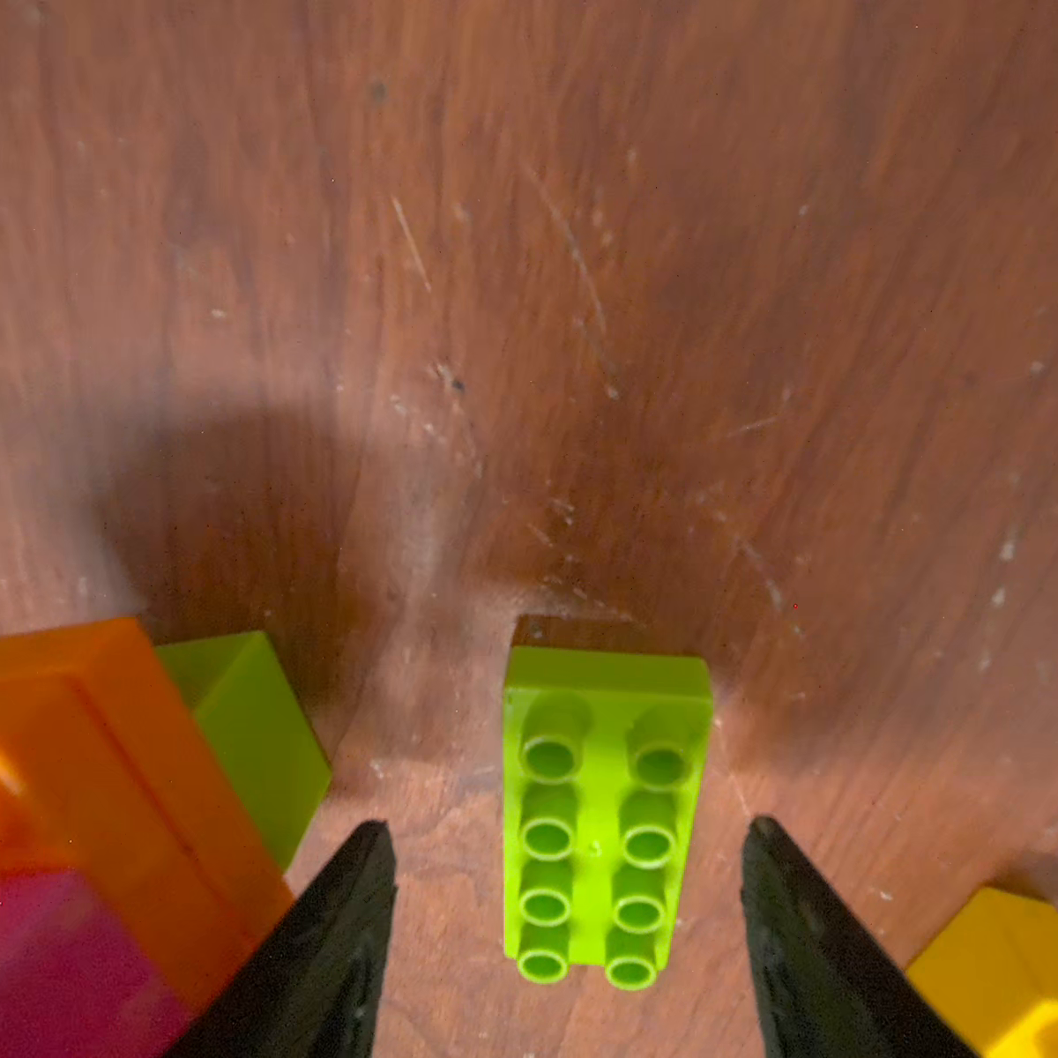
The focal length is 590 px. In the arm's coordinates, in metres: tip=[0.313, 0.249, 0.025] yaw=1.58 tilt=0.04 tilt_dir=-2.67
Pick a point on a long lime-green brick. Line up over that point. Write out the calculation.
Long lime-green brick: at (601, 816)
Spot straight below the gripper: (578, 850)
Gap right in the image ≈ 0.004 m
Gap up in the image ≈ 0.005 m
Image right, in the arm's axes = (cos(yaw), sin(yaw)) = (cos(1.58), sin(1.58)) = (-0.009, 1.000)
Image up, in the arm's axes = (-sin(yaw), cos(yaw)) = (-1.000, -0.009)
Move = gap right × image right + gap up × image up = 0.004 × (-0.009, 1.000) + 0.005 × (-1.000, -0.009) = (-0.005, 0.004) m
Target = tip + move = (0.313, 0.249) + (-0.005, 0.004) = (0.308, 0.253) m
Distance to move = √((-0.005)² + 0.004²) = 0.006 m
Already lined up (within 0.02 m)? 0.006 < 0.02, so yes
